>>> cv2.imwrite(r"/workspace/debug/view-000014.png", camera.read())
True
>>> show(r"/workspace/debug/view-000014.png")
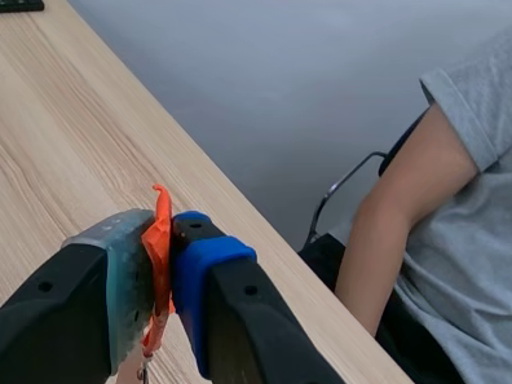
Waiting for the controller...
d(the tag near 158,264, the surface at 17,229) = 403 mm
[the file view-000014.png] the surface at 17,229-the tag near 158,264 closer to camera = The tag near 158,264
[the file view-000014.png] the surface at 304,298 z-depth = 540 mm
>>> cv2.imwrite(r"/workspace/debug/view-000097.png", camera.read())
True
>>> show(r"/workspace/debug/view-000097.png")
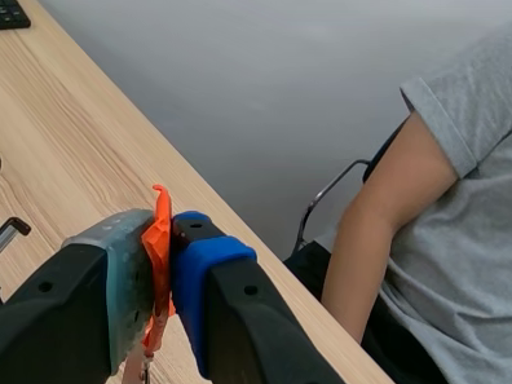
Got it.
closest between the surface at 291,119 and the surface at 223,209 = The surface at 223,209
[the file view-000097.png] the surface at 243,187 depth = 1128 mm
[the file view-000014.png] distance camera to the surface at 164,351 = 437 mm
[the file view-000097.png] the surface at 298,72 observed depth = 943 mm
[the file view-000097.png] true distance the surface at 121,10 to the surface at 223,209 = 451 mm
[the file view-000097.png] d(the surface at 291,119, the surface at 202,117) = 175 mm
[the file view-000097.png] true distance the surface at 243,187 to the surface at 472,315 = 556 mm
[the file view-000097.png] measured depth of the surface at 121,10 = 858 mm
